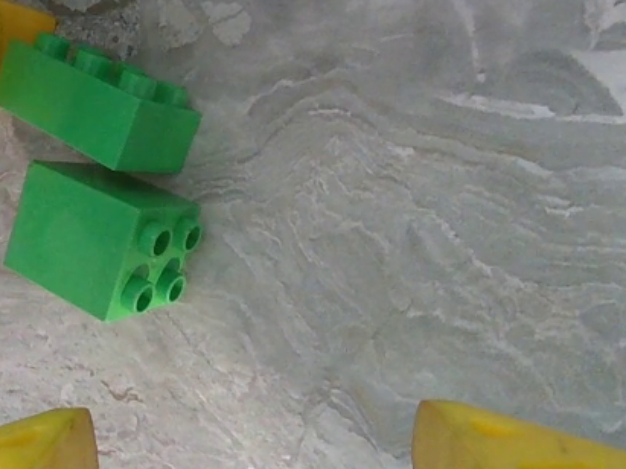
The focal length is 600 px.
From the hand's current position, the green brick located at (127, 119) is to the left.
In the tool frame, the up-or-down offset from the tool line to the green brick located at (127, 119) is 3 centimeters up.
Measured from the fingertips, the green lego located at (102, 238) is 8 centimeters away.
